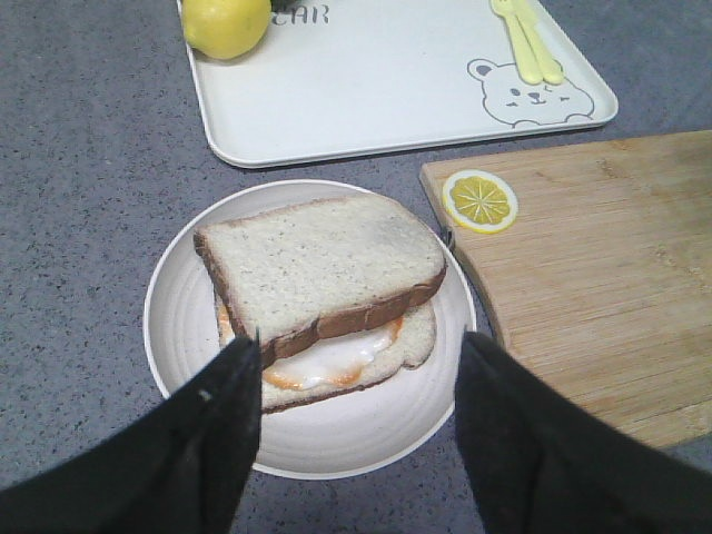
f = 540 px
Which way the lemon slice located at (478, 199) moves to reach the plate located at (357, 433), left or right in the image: left.
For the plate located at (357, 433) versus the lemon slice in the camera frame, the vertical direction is down.
